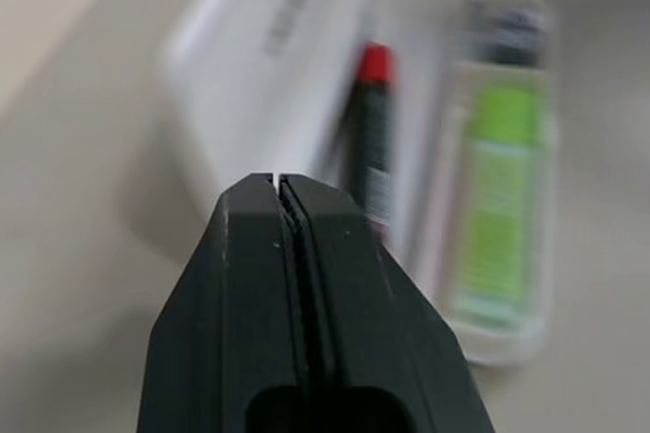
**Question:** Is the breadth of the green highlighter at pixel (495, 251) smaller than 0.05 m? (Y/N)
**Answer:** Y

